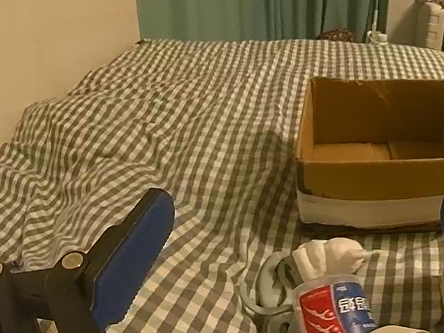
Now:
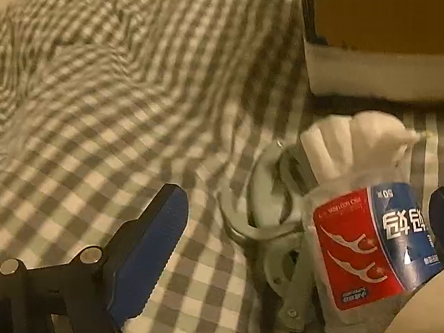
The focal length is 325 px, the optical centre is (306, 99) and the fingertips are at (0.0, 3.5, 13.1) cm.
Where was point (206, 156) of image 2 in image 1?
[230, 263]
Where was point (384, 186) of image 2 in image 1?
[341, 284]
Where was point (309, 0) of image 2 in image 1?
[302, 169]
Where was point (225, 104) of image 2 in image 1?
[240, 228]
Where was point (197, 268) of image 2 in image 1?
[229, 328]
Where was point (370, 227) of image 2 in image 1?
[331, 306]
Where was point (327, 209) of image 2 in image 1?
[307, 296]
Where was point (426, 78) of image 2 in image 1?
[382, 213]
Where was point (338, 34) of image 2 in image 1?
[320, 188]
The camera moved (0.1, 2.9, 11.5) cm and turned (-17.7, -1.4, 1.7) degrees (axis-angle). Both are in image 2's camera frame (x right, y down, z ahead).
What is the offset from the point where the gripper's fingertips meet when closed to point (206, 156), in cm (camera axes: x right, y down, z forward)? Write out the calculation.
Match in image 1: (230, 263)
Lens distortion: too large to triangulate
Depth by eye: about 19.5 cm
Right of the camera: about -6.3 cm
Down from the camera: about 3.6 cm
From the fingertips = (right, down, depth) - fingertips = (-6.3, 3.6, 19.5) - (0.0, 3.5, 13.1) = (-6.3, 0.1, 6.4) cm
Between the fingers? no
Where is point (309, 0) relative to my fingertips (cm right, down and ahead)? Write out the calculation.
Match in image 1: (302, 169)
Lens distortion: small
With the camera's turn undone = (302, 169) rotated by (17.7, 1.4, -1.7) degrees = (311, 67)
Shift in y = 67 - 0 = 67 px
Pixels from centre = 67 - 99 = -32 px
Depth = (focal length * move down - pixels from centre * move ahead) / shift = (325 * 2.9 - (-32) * 11.5) / 67 = (942.5 - (-368)) / 67 = 1310.5 / 67 = 19.6 cm
Right of the camera: about 0.2 cm
Down from the camera: about -6.2 cm
From the fingertips = (right, down, depth) - fingertips = (0.2, -6.2, 19.6) - (0.0, 3.5, 13.1) = (0.2, -9.7, 6.5) cm
Between the fingers? no
